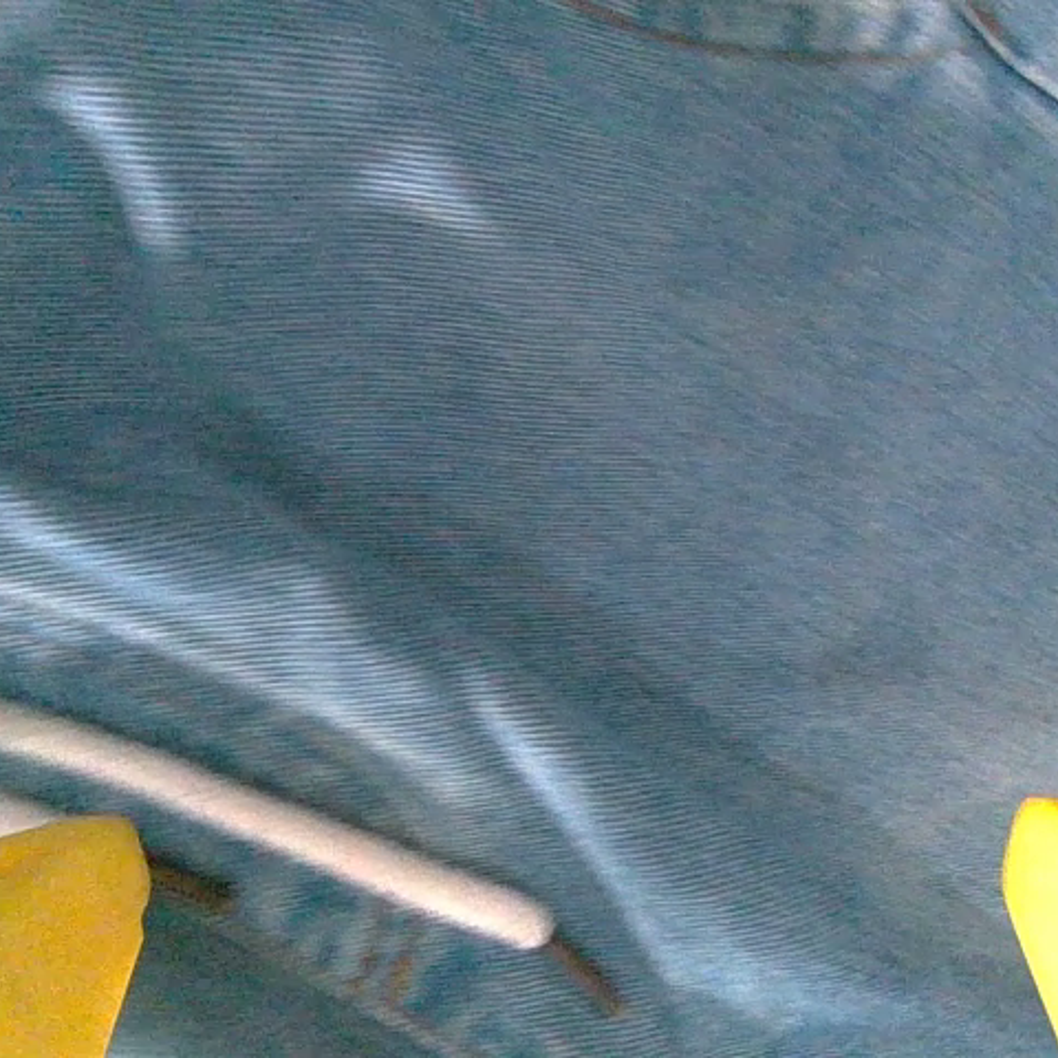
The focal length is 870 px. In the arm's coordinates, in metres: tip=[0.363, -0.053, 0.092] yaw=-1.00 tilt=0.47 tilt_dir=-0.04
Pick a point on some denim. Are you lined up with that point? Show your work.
Denim: pixel (640, 452)
Where the gripper would land: (458, 690)
Gap right in the picture ~ 0.037 m
Gap up in the picture ~ 0.045 m
Picture right, in the arm's axes = (cos(yaw), sin(yaw)) = (cos(-1.00), sin(-1.00)) = (0.540, -0.841)
Picture up, in the arm's axes = (-sin(yaw), cos(yaw)) = (0.841, 0.540)
Move = gap right * picture right + gap up * picture up = 0.037 * (0.540, -0.841) + 0.045 * (0.841, 0.540) = (0.058, -0.007) m
Target = tip + move = (0.363, -0.053) + (0.058, -0.007) = (0.421, -0.060) m
Length of the move = sqrt(0.058**2 + (-0.007)**2) = 0.058 m
Lined up (within 0.02 m)? 0.058 >= 0.02, so no
